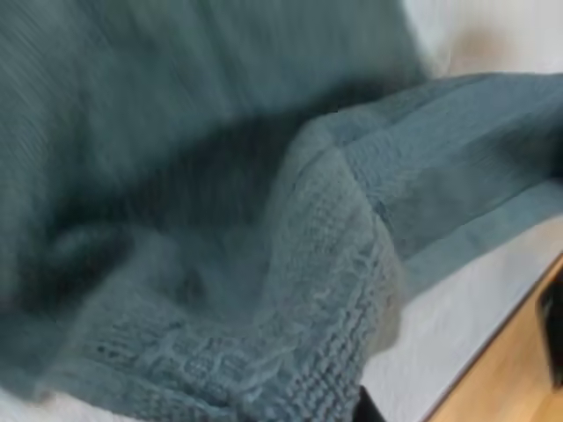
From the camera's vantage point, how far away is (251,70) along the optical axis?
5.98 inches

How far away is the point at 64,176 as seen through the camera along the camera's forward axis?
11.9 centimetres

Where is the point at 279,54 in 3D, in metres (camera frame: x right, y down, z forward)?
(-0.004, -0.049, 0.160)

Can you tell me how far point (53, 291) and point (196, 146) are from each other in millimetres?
50

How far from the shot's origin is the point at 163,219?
0.138 metres

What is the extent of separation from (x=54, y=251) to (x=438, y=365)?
10.30 inches

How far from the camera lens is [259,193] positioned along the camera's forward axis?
154mm

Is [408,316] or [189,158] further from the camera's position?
[408,316]

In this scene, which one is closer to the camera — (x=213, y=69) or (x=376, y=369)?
(x=213, y=69)

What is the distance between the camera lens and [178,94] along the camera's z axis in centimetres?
13.8

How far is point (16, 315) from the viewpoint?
11.4 cm

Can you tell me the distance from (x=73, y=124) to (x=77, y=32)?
2.0cm

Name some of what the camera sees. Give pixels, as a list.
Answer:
- towel [334, 264]

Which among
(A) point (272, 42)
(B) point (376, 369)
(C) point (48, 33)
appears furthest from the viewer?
(B) point (376, 369)

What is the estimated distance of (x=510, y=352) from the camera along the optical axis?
0.377 meters

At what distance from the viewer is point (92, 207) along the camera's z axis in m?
0.125

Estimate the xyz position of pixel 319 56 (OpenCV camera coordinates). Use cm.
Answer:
(0.9, -5.2, 17.2)

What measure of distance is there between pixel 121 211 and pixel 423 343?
235 mm
